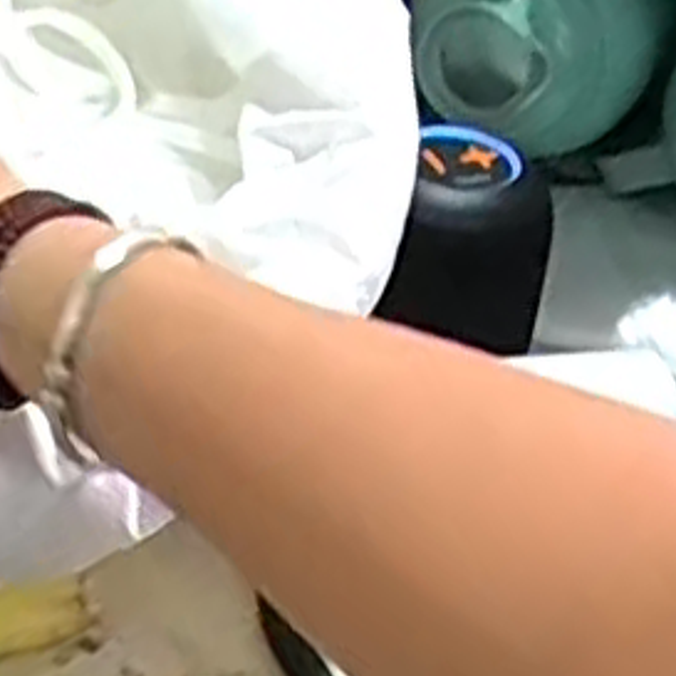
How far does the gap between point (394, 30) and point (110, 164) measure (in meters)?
0.128

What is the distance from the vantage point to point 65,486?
1.281 ft

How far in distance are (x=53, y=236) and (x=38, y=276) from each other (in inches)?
0.44

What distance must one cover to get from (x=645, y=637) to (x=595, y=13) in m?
0.597

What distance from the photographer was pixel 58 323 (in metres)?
0.349

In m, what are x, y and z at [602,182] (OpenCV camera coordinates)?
(0.168, -0.099, 0.902)

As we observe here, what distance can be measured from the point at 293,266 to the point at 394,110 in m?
0.085

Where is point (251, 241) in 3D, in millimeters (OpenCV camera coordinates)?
(-28, -31, 472)

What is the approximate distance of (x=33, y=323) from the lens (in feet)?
1.152

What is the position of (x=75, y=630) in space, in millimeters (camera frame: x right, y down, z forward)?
(-97, 109, 555)

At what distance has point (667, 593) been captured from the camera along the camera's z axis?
0.265m

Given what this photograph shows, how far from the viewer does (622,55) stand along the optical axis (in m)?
0.832

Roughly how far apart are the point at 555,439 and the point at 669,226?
60.4 centimetres

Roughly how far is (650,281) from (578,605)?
574 millimetres

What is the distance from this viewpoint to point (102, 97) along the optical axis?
61.1cm

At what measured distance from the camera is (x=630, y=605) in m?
0.268

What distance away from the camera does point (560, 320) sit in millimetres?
809

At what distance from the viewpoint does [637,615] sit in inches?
10.53
